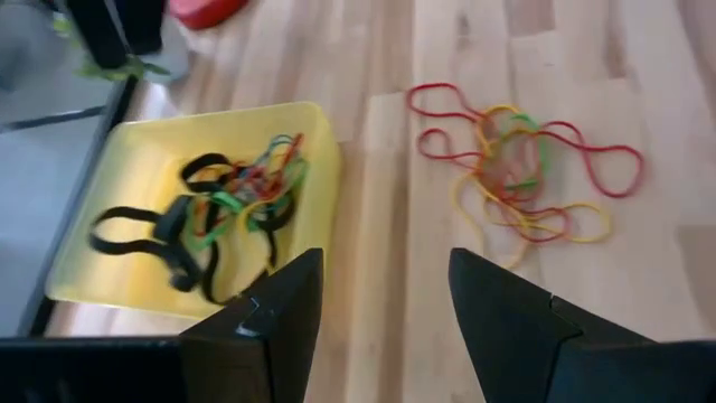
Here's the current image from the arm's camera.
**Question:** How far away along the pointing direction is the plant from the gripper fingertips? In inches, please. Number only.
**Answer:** 13.6

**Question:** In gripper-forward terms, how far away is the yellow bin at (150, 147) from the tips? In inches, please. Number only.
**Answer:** 12.3

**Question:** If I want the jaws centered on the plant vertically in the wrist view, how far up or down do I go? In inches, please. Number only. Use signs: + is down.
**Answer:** -2.4

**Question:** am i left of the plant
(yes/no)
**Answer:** No

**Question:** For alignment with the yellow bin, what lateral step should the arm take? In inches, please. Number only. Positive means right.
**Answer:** -9.9

